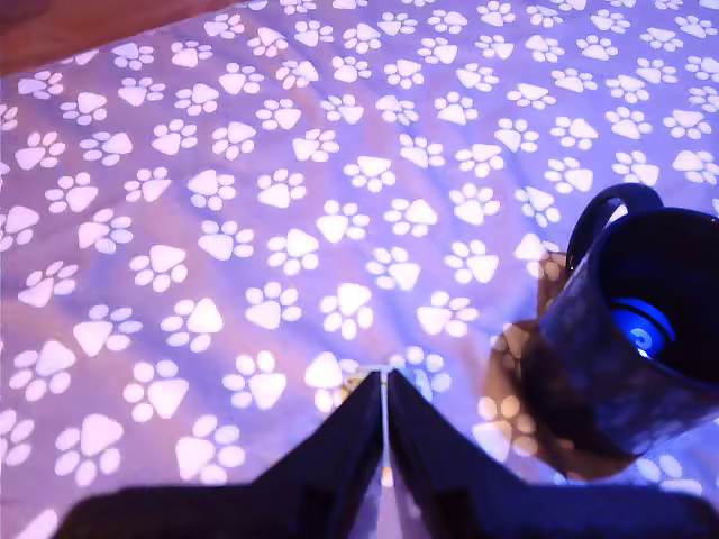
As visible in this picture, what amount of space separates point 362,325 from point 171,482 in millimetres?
121

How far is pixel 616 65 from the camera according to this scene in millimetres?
406

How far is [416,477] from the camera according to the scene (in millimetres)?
82

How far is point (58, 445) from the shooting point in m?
0.247

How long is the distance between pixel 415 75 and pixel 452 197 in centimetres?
12.1

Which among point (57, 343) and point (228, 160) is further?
point (228, 160)

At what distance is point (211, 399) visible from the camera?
0.851 ft

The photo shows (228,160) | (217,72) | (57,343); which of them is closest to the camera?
(57,343)

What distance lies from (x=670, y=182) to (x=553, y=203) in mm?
85

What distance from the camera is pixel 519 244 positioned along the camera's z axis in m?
0.310

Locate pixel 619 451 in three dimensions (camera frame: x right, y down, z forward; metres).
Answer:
(0.122, 0.085, 0.243)

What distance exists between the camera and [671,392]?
183 mm

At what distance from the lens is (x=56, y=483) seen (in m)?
0.238

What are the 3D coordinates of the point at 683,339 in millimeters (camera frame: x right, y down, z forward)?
(157, 32, 249)

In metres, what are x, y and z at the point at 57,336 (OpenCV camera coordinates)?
(-0.164, 0.034, 0.275)

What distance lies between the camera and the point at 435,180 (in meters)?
0.340

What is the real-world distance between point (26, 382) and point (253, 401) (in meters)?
0.117

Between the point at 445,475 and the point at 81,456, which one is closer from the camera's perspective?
the point at 445,475

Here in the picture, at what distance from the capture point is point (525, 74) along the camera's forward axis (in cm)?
39.9

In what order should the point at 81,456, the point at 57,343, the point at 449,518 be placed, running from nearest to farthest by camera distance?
the point at 449,518 < the point at 81,456 < the point at 57,343

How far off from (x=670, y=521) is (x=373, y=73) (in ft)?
1.267

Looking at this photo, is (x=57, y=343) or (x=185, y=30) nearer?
(x=57, y=343)

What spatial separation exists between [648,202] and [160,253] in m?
0.261
